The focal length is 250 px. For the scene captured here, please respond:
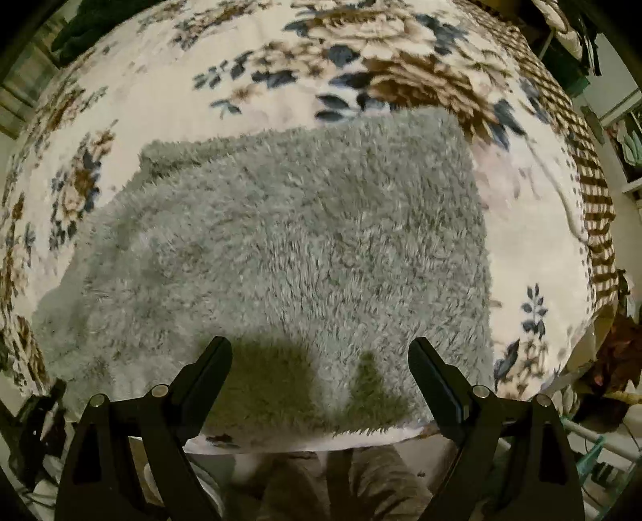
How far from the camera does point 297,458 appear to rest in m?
0.510

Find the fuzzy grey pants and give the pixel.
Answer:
(288, 248)

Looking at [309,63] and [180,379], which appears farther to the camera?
[309,63]

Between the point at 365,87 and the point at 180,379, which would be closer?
the point at 180,379

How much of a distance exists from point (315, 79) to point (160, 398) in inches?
11.62

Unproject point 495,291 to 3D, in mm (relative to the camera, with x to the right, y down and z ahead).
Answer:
(199, 22, 224)

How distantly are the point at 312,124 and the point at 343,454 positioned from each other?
2.278 feet

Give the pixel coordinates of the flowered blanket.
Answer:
[533, 248]

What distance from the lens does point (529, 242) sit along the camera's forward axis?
0.709 ft

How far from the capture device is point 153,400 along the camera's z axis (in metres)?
0.061

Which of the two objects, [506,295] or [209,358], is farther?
[506,295]

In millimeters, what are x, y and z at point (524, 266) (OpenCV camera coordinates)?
(249, -7, 221)

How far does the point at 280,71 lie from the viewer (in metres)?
0.208

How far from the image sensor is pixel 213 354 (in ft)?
0.312

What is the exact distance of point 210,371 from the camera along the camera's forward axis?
88mm

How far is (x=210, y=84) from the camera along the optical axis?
20.9 centimetres

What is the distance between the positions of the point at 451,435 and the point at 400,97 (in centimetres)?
28.5

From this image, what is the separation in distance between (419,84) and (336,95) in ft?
0.340

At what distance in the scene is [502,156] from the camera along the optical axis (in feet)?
0.657
